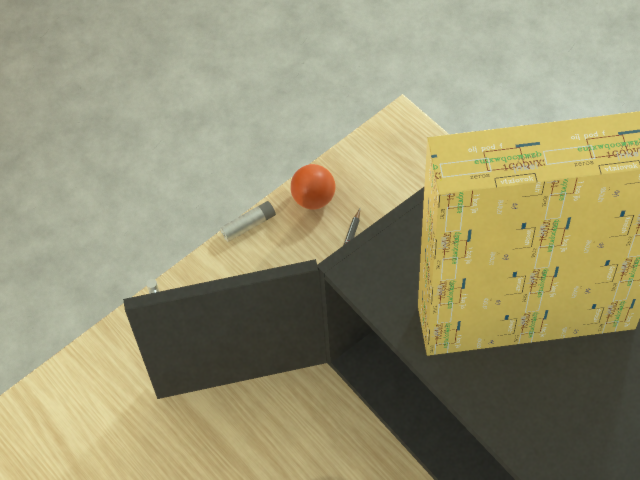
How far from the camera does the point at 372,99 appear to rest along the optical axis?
2.511 m

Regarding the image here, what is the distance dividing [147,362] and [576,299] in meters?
0.487

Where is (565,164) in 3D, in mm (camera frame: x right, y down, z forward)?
(196, -60, 1030)

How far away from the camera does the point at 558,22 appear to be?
258.9 centimetres

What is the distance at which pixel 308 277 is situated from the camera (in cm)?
133.9

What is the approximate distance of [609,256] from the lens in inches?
45.06

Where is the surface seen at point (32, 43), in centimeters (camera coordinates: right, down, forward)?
(-58.1, -39.7, 261.5)

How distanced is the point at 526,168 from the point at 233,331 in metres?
0.482

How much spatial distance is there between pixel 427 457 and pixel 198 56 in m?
1.336

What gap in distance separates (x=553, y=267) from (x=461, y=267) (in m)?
0.087

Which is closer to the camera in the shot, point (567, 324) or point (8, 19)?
point (567, 324)

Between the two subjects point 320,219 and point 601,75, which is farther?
point 601,75

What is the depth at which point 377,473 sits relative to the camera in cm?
145.6

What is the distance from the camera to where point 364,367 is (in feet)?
4.951

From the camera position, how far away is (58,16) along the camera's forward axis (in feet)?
8.691

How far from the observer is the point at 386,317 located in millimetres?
1300

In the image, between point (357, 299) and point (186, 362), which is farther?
point (186, 362)
